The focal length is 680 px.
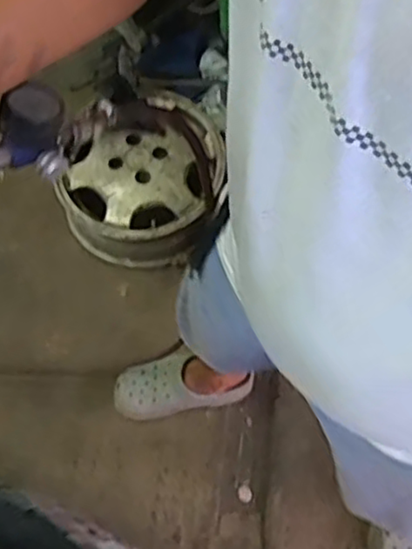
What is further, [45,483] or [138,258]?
[138,258]

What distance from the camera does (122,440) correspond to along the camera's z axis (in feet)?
4.706

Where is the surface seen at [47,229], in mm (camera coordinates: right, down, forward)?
(-396, -112, 1667)

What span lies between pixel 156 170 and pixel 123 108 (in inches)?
7.01

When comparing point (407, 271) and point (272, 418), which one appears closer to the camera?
point (407, 271)

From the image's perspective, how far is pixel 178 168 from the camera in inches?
58.89

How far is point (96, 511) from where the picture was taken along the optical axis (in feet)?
4.533

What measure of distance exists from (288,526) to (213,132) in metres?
0.834

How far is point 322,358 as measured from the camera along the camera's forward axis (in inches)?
16.88

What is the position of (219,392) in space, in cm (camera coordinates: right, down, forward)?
(2.3, 23.6, 143.4)

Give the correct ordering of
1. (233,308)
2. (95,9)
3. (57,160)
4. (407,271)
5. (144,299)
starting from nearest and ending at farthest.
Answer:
(407,271)
(95,9)
(57,160)
(233,308)
(144,299)

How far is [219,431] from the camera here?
4.824ft

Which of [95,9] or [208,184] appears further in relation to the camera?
[208,184]

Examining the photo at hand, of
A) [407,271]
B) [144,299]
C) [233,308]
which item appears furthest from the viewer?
[144,299]

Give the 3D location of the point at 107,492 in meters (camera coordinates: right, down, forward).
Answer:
(-0.198, 0.425, 1.398)

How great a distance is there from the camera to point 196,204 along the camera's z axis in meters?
1.469

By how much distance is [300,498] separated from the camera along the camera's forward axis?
1428 millimetres

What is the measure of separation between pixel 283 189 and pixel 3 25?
0.178 m

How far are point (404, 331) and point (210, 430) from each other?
3.752ft

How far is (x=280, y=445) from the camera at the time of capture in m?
1.464

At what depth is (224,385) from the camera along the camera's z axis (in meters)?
1.417

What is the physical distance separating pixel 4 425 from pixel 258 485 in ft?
1.729

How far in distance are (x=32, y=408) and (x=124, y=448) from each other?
0.210 m
